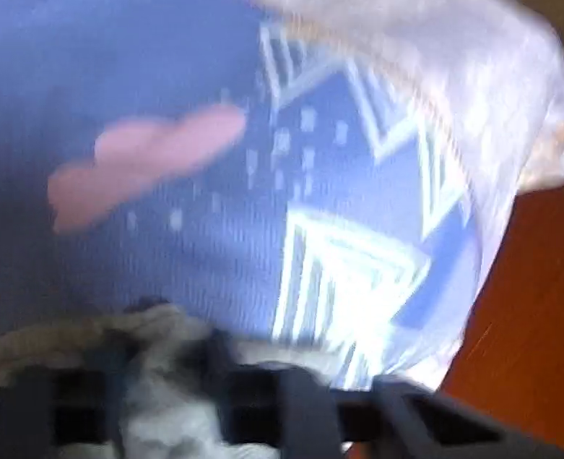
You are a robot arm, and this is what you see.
Depth of pixel (x=554, y=17) from the viewer? I need it in cm. Leave out the unit. 98.2
Which is the far one, pixel (x=27, y=451) or pixel (x=410, y=415)? pixel (x=410, y=415)
Depth estimate for pixel (x=562, y=239), please. I need it in cm. Leave out the unit. 97.9
Taking depth into account, what's the distance between pixel (x=410, y=415) and pixel (x=562, y=239)? I need it in cm. Leave out the unit. 104.9
Estimate, in the real 3D scene, the distance from pixel (x=554, y=17) to pixel (x=27, y=451). I need it in cm. Leave out the unit. 120.9
At what distance from the camera does pixel (x=484, y=423) appear? I need it in cm. Leave out the unit. 7.7
